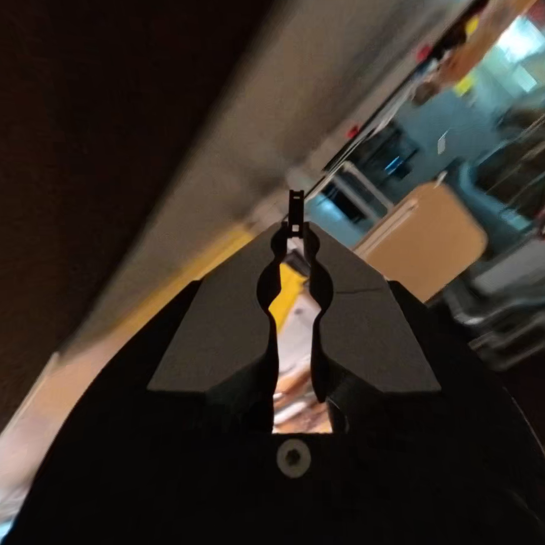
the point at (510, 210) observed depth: 383.1cm.
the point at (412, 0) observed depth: 8.3cm.
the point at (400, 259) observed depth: 62.6cm.
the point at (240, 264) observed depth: 10.5cm.
